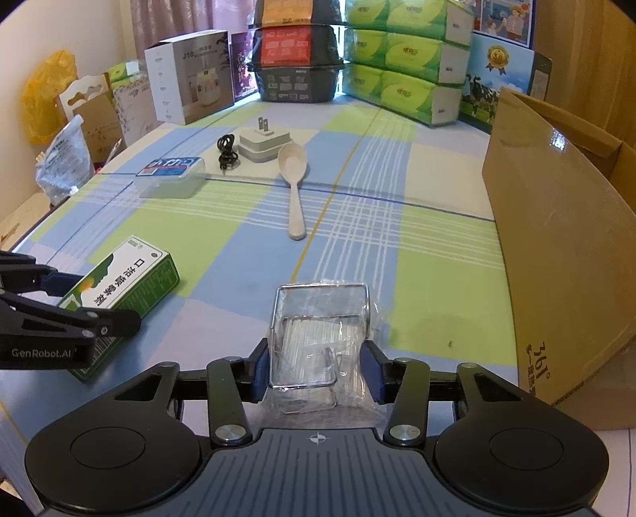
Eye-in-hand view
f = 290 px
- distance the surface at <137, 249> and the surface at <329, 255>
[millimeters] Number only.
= 155
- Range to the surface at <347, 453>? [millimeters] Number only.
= 52
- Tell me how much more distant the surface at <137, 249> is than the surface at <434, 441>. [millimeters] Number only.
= 149
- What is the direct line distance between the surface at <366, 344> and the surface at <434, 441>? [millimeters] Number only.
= 69
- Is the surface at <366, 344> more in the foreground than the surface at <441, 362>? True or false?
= true
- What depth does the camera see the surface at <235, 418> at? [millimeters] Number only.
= 62
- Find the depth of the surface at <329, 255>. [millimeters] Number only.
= 242
